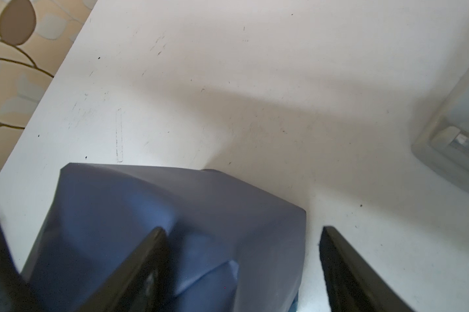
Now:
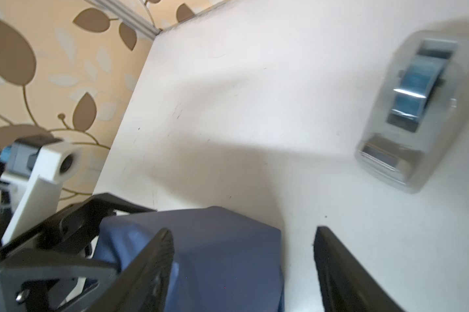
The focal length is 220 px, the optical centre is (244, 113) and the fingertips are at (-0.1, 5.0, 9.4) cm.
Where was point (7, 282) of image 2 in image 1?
out of view
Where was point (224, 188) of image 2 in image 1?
[221, 151]
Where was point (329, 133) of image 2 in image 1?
[375, 108]
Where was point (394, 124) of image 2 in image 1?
out of view
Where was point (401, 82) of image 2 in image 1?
out of view
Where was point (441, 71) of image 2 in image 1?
out of view
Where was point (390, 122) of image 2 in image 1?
out of view
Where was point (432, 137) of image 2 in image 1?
out of view
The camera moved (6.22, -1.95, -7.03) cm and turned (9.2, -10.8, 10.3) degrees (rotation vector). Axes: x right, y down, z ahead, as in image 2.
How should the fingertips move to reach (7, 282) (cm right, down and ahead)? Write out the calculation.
Match in image 1: out of view, so can't triangulate
Estimated depth ≈ 15.7 cm
Right of the camera ≈ -17.0 cm
Down from the camera ≈ 11.3 cm
Offset = (right, down, depth) − fingertips = (-17.0, 11.3, 15.7) − (-0.1, 5.0, 9.4) = (-16.9, 6.3, 6.3) cm
Between the fingers? no
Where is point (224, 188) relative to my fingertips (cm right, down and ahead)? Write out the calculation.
Match in image 1: (221, 151)
Lens distortion: small
Corrected for the turn = (221, 151) rotated by (-9.2, 10.8, -10.3) degrees = (273, 189)
Parallax in x = 273 − 224 = 49 px
Pixels from centre = 273 − 244 = 29 px
Depth = (focal length × move right − pixels from centre × move ahead) / parallax = (220 × 6.22 − 29 × (-7.03)) / 49 = (1368.4 − (-203.87)) / 49 = 1572.27 / 49 = 32.1 cm
Right of the camera ≈ -2.9 cm
Down from the camera ≈ 10.2 cm
Offset = (right, down, depth) − fingertips = (-2.9, 10.2, 32.1) − (-0.1, 5.0, 9.4) = (-2.8, 5.2, 22.7) cm
Between the fingers? no
